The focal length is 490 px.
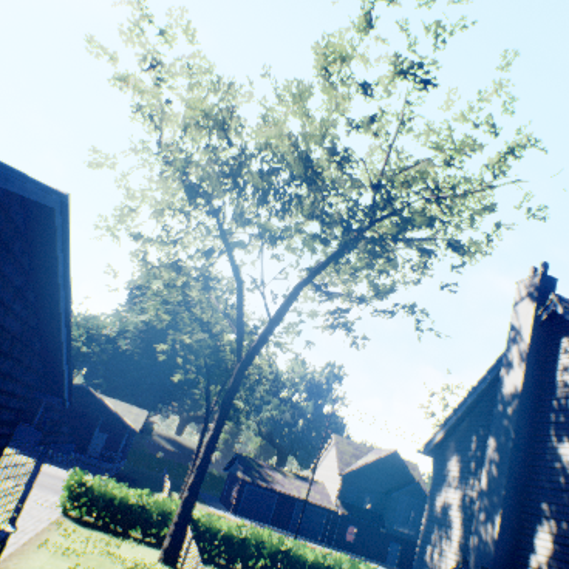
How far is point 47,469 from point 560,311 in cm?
3398

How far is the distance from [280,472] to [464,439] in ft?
135

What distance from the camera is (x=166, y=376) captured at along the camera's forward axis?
236 ft

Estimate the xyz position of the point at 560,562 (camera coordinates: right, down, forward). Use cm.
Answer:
(604, 610, 1058)

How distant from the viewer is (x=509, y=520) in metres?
12.1

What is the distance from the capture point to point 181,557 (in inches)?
784

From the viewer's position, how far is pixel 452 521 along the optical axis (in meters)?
14.7

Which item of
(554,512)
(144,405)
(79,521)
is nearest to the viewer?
(554,512)

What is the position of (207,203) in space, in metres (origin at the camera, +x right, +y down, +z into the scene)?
(-3.61, -3.75, 23.51)

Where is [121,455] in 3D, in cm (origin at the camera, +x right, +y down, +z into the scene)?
(-1549, 1633, 4602)

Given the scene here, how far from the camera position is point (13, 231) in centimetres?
645

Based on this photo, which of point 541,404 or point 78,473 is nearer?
point 541,404

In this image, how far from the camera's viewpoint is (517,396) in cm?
1324

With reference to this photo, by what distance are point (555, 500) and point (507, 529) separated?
56.7 inches

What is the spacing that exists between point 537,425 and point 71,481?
19.4 meters

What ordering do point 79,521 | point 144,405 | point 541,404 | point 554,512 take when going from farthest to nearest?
1. point 144,405
2. point 79,521
3. point 541,404
4. point 554,512

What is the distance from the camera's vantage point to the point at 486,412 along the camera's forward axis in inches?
601

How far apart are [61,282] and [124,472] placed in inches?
2011

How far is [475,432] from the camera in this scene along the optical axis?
1536 centimetres

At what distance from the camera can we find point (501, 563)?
11.7 metres

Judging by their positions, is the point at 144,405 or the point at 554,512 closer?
the point at 554,512

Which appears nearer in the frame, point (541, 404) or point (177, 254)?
point (541, 404)

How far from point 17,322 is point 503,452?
1184 cm
